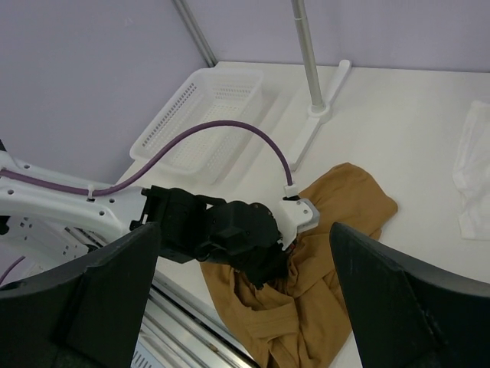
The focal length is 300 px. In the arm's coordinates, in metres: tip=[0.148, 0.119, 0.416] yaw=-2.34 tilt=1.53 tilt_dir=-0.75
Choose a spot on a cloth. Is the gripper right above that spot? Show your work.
Cloth: at (292, 323)
Going straight down, the gripper lands at: (345, 352)
Gap right in the picture: about -0.069 m
Gap up in the picture: about 0.036 m
Picture right, in the arm's axes = (cos(yaw), sin(yaw)) = (cos(-2.34), sin(-2.34)) = (-0.696, -0.718)
Picture up, in the arm's axes = (-sin(yaw), cos(yaw)) = (0.718, -0.696)
Move = gap right * picture right + gap up * picture up = -0.069 * (-0.696, -0.718) + 0.036 * (0.718, -0.696) = (0.074, 0.024) m
Goal = tip + move = (0.148, 0.119) + (0.074, 0.024) = (0.222, 0.143) m
Distance to move = sqrt(0.074^2 + 0.024^2) = 0.078 m
Lined up (within 0.02 m)? 0.078 >= 0.02, so no
